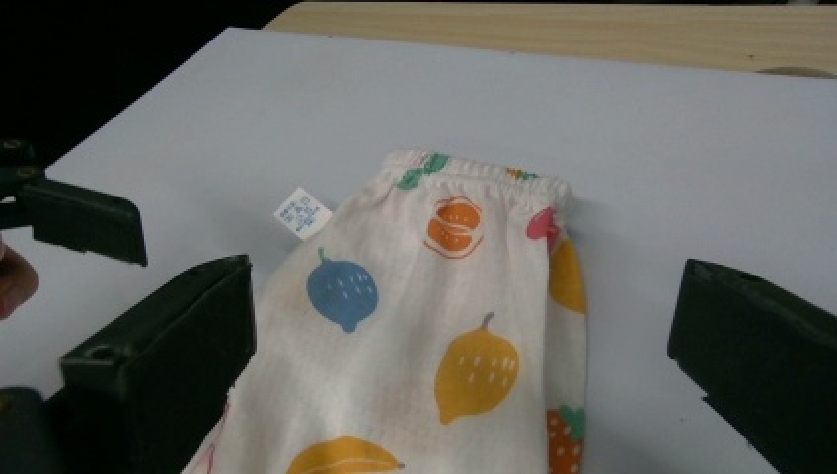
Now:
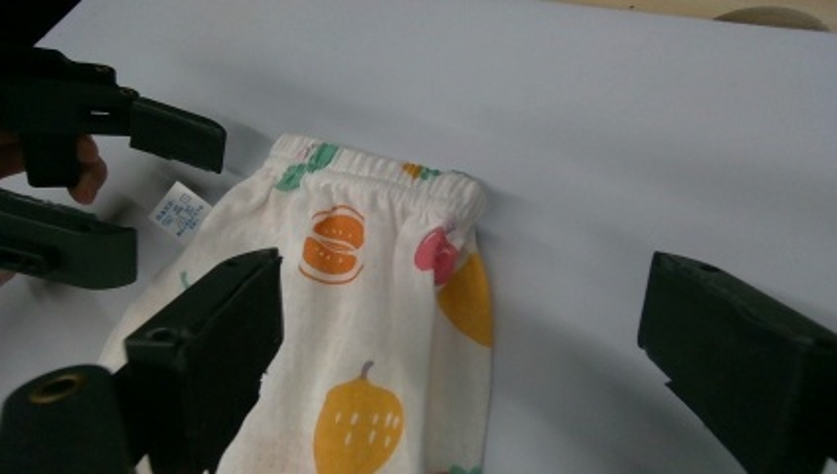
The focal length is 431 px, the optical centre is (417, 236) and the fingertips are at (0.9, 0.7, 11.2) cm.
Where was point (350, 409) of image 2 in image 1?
[472, 354]
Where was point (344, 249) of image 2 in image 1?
[459, 231]
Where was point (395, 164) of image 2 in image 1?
[499, 169]
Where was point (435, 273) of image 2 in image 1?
[545, 243]
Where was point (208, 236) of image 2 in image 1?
[340, 220]
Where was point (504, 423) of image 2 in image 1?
[603, 374]
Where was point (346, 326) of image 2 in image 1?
[463, 292]
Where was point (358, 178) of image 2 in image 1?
[470, 177]
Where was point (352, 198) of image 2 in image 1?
[467, 191]
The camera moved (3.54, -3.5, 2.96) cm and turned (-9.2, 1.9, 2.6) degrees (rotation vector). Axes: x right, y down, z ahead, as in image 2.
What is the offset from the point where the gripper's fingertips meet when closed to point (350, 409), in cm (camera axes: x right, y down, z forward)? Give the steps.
In image 1: (472, 354)
Lens distortion: small
Without the rotation = (472, 354) rotated by (9.2, -1.9, -2.6) degrees = (460, 280)
Shift in y = 280 - 409 = -129 px
Pixels from centre = 280 - 236 = 44 px
Depth = (focal length * move down - pixels from centre * move ahead) / shift = (431 * (-3.5) - 44 * 2.96) / (-129) = (-1508.5 - 130.24) / (-129) = -1638.74 / (-129) = 12.7 cm
Right of the camera = (x - centre x) * depth / focal length = (350 - 417) * 12.7 / 431 = -2.0 cm
Down from the camera = (y - centre y) * depth / focal length = (409 - 236) * 12.7 / 431 = 5.1 cm
Offset = (right, down, depth) - fingertips = (-2.0, 5.1, 12.7) - (0.9, 0.7, 11.2) = (-2.9, 4.4, 1.5) cm
Between the fingers? no
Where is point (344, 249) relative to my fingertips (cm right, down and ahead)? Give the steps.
In image 1: (459, 231)
Lens distortion: small
Without the rotation = (459, 231) rotated by (9.2, -1.9, -2.6) degrees = (443, 160)
Shift in x = 443 - 344 = 99 px
Pixels from centre = 443 - 417 = 26 px
Depth = (focal length * move right - pixels from centre * move ahead) / shift = (431 * 3.54 - 26 * 2.96) / 99 = (1525.74 - 76.96) / 99 = 1448.78 / 99 = 14.6 cm
Right of the camera = (x - centre x) * depth / focal length = (344 - 417) * 14.6 / 431 = -2.5 cm
Down from the camera = (y - centre y) * depth / focal length = (249 - 236) * 14.6 / 431 = 0.4 cm
Offset = (right, down, depth) - fingertips = (-2.5, 0.4, 14.6) - (0.9, 0.7, 11.2) = (-3.4, -0.3, 3.4) cm
Between the fingers? no
